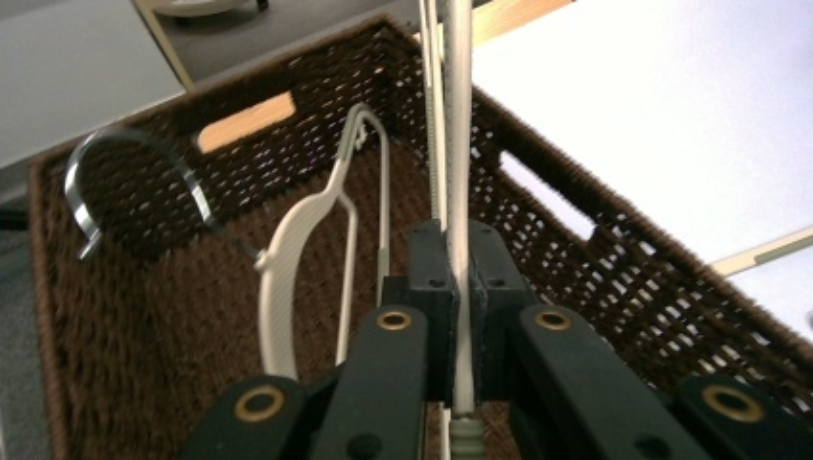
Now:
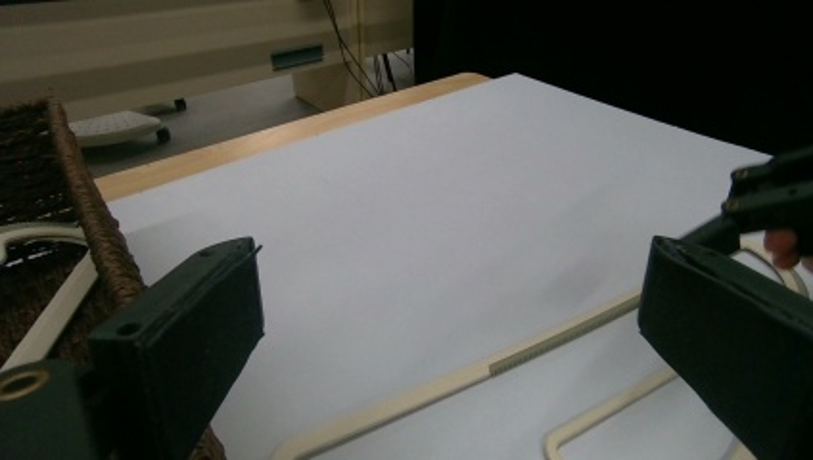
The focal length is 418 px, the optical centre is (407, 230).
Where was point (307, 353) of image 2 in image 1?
hidden
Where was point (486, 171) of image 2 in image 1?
[709, 67]
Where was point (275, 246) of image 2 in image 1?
hidden
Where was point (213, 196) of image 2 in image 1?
hidden
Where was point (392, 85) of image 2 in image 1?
out of view
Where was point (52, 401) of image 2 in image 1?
on the gripper
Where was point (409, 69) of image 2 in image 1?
out of view
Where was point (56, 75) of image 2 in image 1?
out of view
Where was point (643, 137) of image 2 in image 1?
out of view
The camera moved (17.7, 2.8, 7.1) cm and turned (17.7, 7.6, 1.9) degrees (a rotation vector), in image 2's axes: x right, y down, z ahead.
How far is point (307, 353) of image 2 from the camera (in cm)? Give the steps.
Match in image 1: hidden, so can't triangulate
Depth by eye ≈ 26.7 cm
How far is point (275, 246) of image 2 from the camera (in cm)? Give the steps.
Match in image 1: hidden, so can't triangulate
Depth by eye ≈ 34.9 cm
